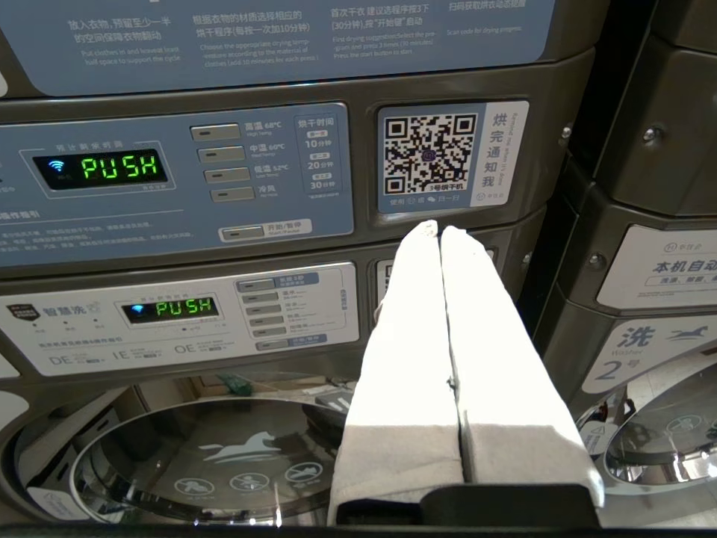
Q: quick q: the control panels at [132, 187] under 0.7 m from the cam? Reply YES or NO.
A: YES.
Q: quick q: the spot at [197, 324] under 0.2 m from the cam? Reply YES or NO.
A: NO.
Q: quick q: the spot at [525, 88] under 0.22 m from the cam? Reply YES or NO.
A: NO.
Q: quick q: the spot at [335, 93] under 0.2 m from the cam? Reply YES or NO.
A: NO.
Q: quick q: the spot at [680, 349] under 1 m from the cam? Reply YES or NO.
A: YES.
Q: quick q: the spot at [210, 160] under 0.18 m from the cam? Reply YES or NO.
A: NO.
